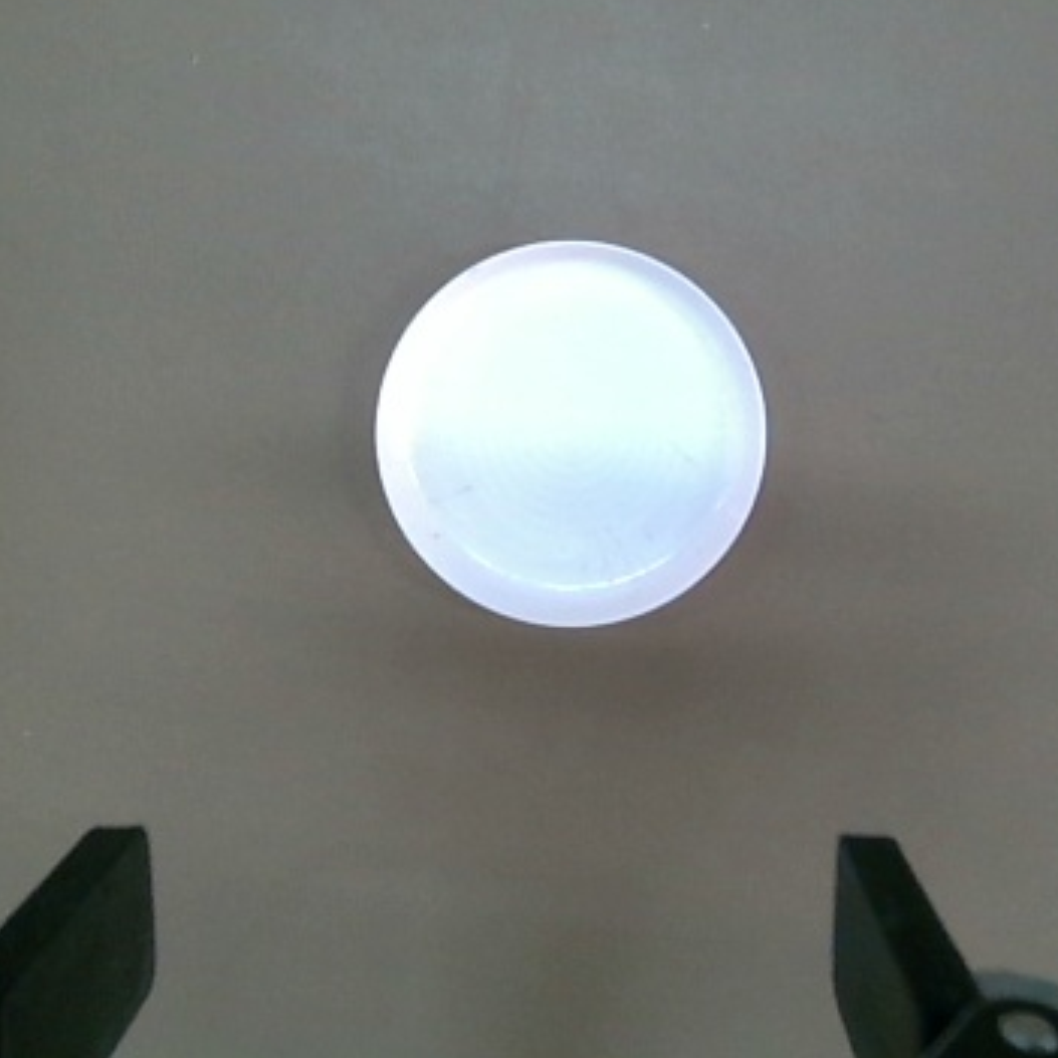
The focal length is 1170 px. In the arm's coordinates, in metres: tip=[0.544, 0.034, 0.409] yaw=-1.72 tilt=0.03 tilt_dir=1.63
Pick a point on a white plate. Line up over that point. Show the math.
White plate: at (565, 438)
Going straight down, the gripper lands at: (572, 461)
Offset right in the image ≈ -0.004 m
Offset up in the image ≈ 0.012 m
Image right, in the arm's axes = (cos(yaw), sin(yaw)) = (cos(-1.72), sin(-1.72)) = (-0.149, -0.989)
Image up, in the arm's axes = (-sin(yaw), cos(yaw)) = (0.989, -0.149)
Move = offset right × image right + offset up × image up = -0.004 × (-0.149, -0.989) + 0.012 × (0.989, -0.149) = (0.012, 0.002) m
Goal = tip + move = (0.544, 0.034) + (0.012, 0.002) = (0.556, 0.036) m
Length of the move = √(0.012² + 0.002²) = 0.012 m
Lined up already (within 0.02 m)? 0.012 < 0.02, so yes
